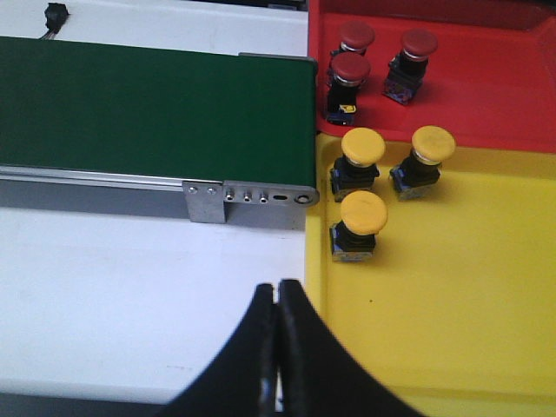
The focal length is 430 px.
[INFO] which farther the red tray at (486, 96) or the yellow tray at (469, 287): red tray
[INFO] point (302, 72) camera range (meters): 0.419
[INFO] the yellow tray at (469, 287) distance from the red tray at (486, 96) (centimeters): 24.9
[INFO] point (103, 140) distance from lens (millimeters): 363
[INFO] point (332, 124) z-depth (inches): 18.1
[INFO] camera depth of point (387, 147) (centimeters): 43.5
